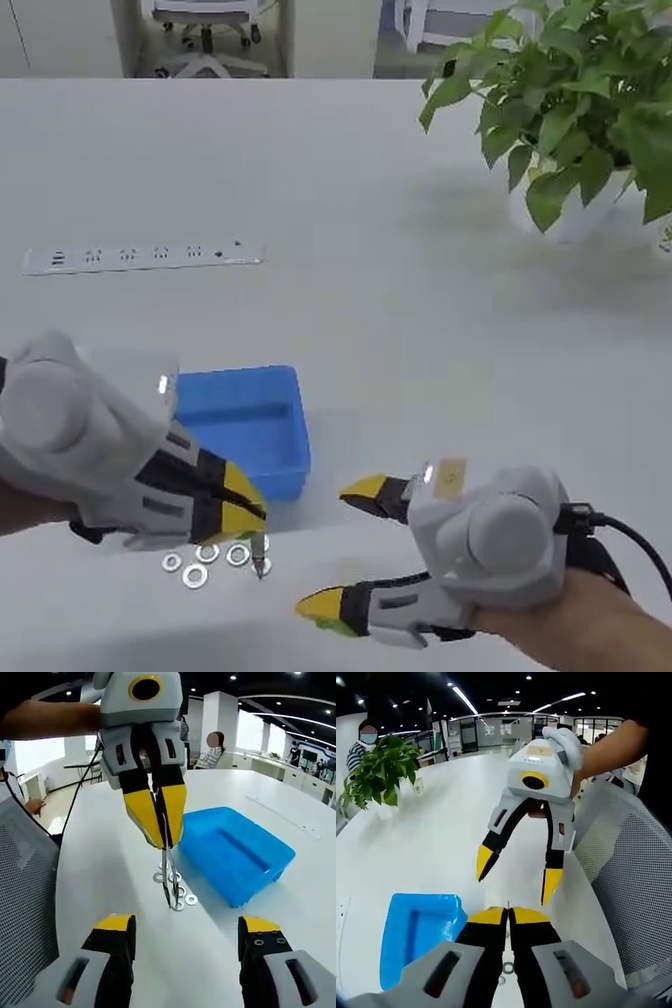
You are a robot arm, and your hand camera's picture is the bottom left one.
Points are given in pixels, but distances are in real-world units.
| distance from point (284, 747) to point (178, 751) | 6847 millimetres |
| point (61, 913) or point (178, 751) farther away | Point (61, 913) |
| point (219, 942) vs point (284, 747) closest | Point (219, 942) |
